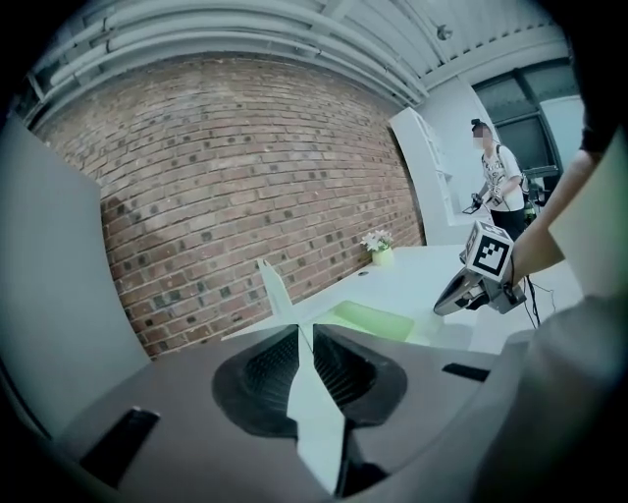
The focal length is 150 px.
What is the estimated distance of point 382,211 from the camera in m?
1.018

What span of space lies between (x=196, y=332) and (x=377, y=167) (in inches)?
59.59

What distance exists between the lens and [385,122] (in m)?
1.183

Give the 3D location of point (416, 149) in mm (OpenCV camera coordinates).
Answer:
(974, -935, 1035)

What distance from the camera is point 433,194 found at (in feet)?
3.509

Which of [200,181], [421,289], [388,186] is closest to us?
[421,289]

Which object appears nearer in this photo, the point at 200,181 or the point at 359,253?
the point at 200,181

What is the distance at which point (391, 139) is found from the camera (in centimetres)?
119.0

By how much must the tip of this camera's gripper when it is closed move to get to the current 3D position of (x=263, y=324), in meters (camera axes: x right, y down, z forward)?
(-0.202, 0.249, 0.444)

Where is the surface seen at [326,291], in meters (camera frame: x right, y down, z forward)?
(0.075, 0.197, 0.704)

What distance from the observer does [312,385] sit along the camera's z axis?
0.804 ft

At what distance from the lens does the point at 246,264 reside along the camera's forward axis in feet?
1.926

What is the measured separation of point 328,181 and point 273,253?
1.677 feet

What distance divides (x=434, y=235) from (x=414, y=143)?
88.4 cm

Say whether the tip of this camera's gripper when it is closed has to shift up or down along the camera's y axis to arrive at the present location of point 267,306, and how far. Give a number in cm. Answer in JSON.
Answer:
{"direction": "down", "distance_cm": 19.1}

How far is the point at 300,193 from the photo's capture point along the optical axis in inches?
27.98

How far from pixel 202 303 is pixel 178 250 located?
230mm

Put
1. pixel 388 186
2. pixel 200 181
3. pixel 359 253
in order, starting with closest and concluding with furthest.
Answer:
1. pixel 200 181
2. pixel 359 253
3. pixel 388 186

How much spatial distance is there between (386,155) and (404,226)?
0.658 m

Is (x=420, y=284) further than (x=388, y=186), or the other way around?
(x=388, y=186)

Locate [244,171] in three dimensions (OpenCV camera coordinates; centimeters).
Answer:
(-29.5, -35.6, 58.3)

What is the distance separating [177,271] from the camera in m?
0.455

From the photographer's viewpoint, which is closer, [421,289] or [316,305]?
[421,289]

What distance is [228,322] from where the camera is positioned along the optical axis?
53.8 centimetres

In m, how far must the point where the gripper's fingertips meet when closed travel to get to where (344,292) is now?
0.563

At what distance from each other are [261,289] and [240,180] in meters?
0.486

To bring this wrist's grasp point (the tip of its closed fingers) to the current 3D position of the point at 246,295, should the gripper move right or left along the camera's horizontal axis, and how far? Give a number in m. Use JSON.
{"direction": "left", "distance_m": 0.278}
